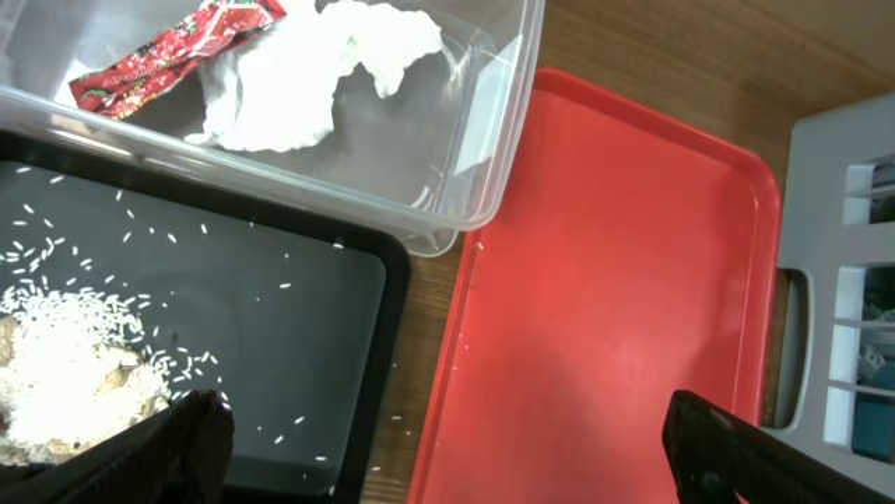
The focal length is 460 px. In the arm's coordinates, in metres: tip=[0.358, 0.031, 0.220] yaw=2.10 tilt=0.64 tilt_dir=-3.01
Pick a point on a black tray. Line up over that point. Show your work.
Black tray: at (299, 343)
Where the gripper would land: (355, 341)
Offset right in the image ~ -0.036 m
Offset up in the image ~ -0.001 m
Image right, in the arm's axes = (cos(yaw), sin(yaw)) = (cos(2.10), sin(2.10)) = (-0.505, 0.863)
Image up, in the arm's axes = (-sin(yaw), cos(yaw)) = (-0.863, -0.505)
Move = offset right * image right + offset up * image up = -0.036 * (-0.505, 0.863) + (-0.001) * (-0.863, -0.505) = (0.019, -0.031) m
New position = tip + move = (0.358, 0.031) + (0.019, -0.031) = (0.377, 0.000) m
Length of the move = sqrt(0.019**2 + (-0.031)**2) = 0.036 m
Already lined up (within 0.02 m)? 0.036 >= 0.02, so no
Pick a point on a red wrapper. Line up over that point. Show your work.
Red wrapper: at (116, 90)
Where the gripper would land: (355, 341)
Offset right in the image ~ -0.145 m
Offset up in the image ~ 0.148 m
Image right, in the arm's axes = (cos(yaw), sin(yaw)) = (cos(2.10), sin(2.10)) = (-0.505, 0.863)
Image up, in the arm's axes = (-sin(yaw), cos(yaw)) = (-0.863, -0.505)
Move = offset right * image right + offset up * image up = -0.145 * (-0.505, 0.863) + 0.148 * (-0.863, -0.505) = (-0.054, -0.200) m
New position = tip + move = (0.358, 0.031) + (-0.054, -0.200) = (0.304, -0.169) m
Length of the move = sqrt((-0.054)**2 + (-0.200)**2) = 0.207 m
Already lined up (within 0.02 m)? 0.207 >= 0.02, so no
